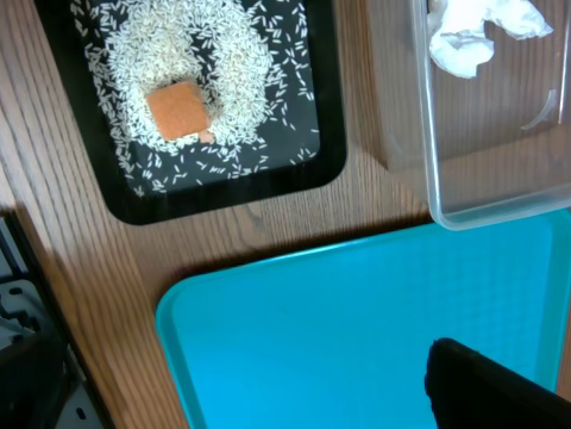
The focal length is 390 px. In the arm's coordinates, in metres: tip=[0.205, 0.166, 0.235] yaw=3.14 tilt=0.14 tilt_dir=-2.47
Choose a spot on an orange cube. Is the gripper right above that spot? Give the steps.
Orange cube: at (176, 105)
Where the gripper would land: (212, 152)
Error right in the image ≈ -0.026 m
Error up in the image ≈ 0.040 m
Image right, in the arm's axes = (cos(yaw), sin(yaw)) = (cos(3.14), sin(3.14)) = (-1.000, 0.002)
Image up, in the arm's axes = (-sin(yaw), cos(yaw)) = (-0.002, -1.000)
Move = error right * image right + error up * image up = -0.026 * (-1.000, 0.002) + 0.040 * (-0.002, -1.000) = (0.026, -0.040) m
Target = tip + move = (0.205, 0.166) + (0.026, -0.040) = (0.231, 0.126) m
Length of the move = sqrt(0.026^2 + (-0.040)^2) = 0.048 m
Lined up (within 0.02 m)? 0.048 >= 0.02, so no
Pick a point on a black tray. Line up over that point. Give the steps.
Black tray: at (137, 210)
Where the gripper would land: (212, 152)
Error right in the image ≈ -0.064 m
Error up in the image ≈ -0.046 m
Image right, in the arm's axes = (cos(yaw), sin(yaw)) = (cos(3.14), sin(3.14)) = (-1.000, 0.002)
Image up, in the arm's axes = (-sin(yaw), cos(yaw)) = (-0.002, -1.000)
Move = error right * image right + error up * image up = -0.064 * (-1.000, 0.002) + (-0.046) * (-0.002, -1.000) = (0.064, 0.046) m
Target = tip + move = (0.205, 0.166) + (0.064, 0.046) = (0.269, 0.212) m
Length of the move = sqrt(0.064^2 + 0.046^2) = 0.079 m
Lined up before the move (within 0.02 m)? 0.079 >= 0.02, so no
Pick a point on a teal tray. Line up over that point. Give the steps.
Teal tray: at (300, 331)
Where the gripper would land: (212, 152)
Error right in the image ≈ 0.084 m
Error up in the image ≈ -0.186 m
Image right, in the arm's axes = (cos(yaw), sin(yaw)) = (cos(3.14), sin(3.14)) = (-1.000, 0.002)
Image up, in the arm's axes = (-sin(yaw), cos(yaw)) = (-0.002, -1.000)
Move = error right * image right + error up * image up = 0.084 * (-1.000, 0.002) + (-0.186) * (-0.002, -1.000) = (-0.084, 0.186) m
Target = tip + move = (0.205, 0.166) + (-0.084, 0.186) = (0.121, 0.352) m
Length of the move = sqrt((-0.084)^2 + 0.186^2) = 0.204 m
Lined up before the move (within 0.02 m)? 0.204 >= 0.02, so no
